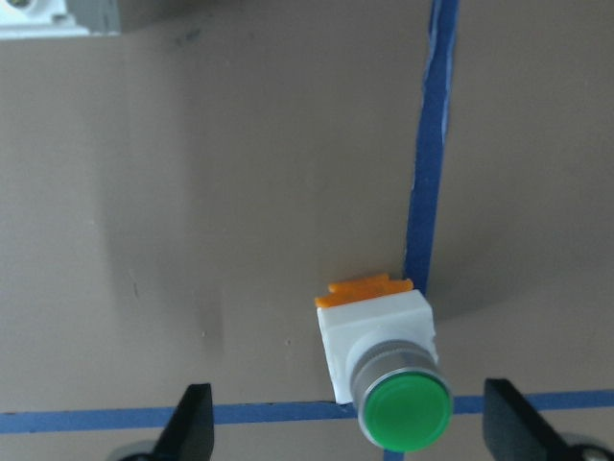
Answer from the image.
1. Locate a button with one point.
(384, 369)
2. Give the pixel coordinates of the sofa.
I don't see the sofa anywhere in the frame.
